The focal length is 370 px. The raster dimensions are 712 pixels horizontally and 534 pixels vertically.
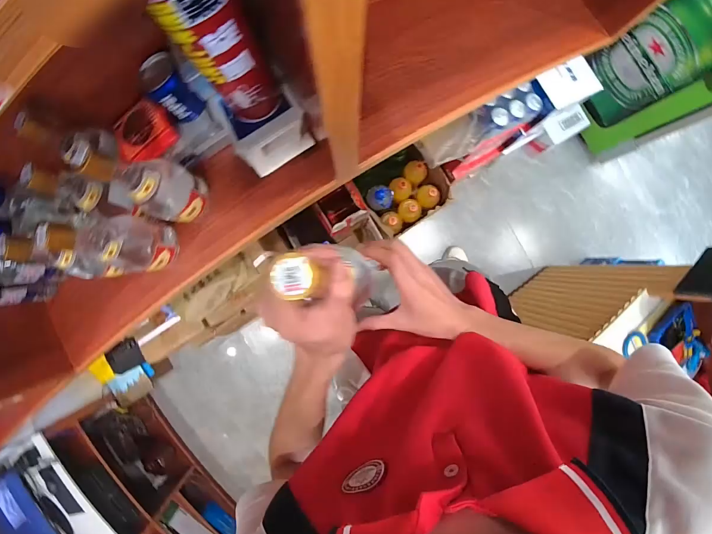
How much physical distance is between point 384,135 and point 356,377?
1.237 ft

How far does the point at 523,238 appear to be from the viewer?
1.57 metres

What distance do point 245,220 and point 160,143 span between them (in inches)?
6.91

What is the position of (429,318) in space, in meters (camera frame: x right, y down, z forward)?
(0.086, 0.062, 0.430)

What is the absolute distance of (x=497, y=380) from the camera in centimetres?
30.8

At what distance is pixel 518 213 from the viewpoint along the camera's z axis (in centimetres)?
160.5

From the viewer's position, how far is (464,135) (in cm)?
93.4

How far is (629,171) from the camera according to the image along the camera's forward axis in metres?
1.55

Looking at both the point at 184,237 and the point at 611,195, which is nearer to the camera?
the point at 184,237

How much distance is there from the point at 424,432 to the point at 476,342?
0.14 m

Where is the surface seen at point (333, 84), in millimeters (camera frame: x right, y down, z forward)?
(-19, -128, 236)

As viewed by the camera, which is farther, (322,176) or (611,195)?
(611,195)

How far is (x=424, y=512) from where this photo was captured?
189 millimetres

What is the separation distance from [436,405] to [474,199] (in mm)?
1453

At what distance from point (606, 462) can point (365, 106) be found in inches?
21.08

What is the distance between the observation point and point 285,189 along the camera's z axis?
0.51 meters

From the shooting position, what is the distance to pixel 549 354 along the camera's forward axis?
404 millimetres

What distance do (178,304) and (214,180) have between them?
0.40m

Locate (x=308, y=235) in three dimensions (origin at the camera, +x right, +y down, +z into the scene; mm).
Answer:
(-168, -107, 1267)

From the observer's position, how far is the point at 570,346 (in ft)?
1.34
